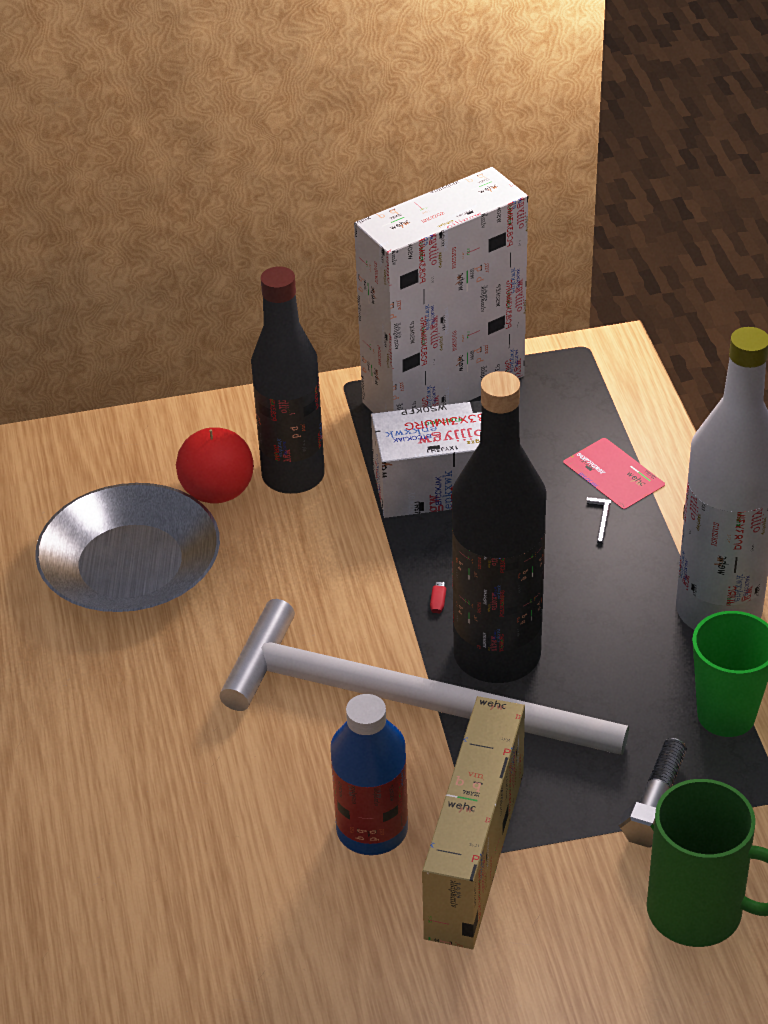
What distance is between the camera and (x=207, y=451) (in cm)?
193.4

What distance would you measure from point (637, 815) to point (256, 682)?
346 millimetres

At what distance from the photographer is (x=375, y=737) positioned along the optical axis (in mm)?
1602

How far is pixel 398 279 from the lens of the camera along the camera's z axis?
1.917m

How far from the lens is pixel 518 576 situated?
1.719 m

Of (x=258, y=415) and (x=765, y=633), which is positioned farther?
(x=258, y=415)

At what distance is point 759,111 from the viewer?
3823 mm

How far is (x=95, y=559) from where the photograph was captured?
1.922m

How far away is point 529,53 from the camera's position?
214.8cm

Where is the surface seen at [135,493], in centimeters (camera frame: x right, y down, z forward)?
(-23.0, -1.7, 196.2)

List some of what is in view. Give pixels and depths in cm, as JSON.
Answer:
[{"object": "hex key", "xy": [603, 516], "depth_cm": 194.1}, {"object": "box", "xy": [422, 455], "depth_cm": 191.1}]

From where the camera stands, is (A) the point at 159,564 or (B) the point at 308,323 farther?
(B) the point at 308,323

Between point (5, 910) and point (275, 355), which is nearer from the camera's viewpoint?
point (5, 910)

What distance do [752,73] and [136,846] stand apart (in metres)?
2.625

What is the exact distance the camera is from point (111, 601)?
6.153ft

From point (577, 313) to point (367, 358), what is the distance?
1.470 feet

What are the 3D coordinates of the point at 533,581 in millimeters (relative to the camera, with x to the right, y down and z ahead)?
(123, 57, 1736)

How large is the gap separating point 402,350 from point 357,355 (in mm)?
395
